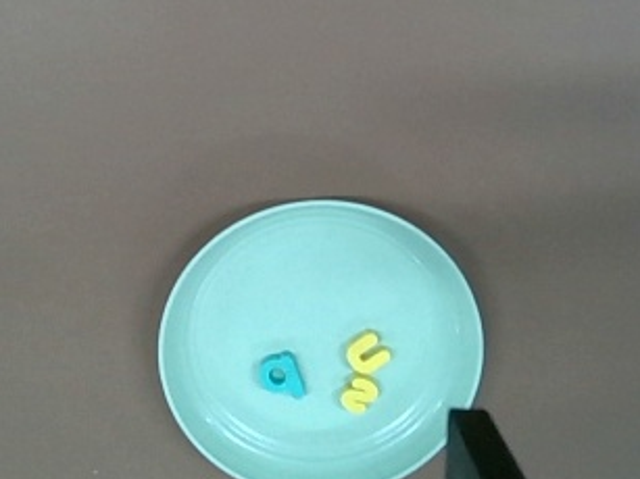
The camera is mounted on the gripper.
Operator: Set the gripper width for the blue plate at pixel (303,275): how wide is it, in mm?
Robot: 199
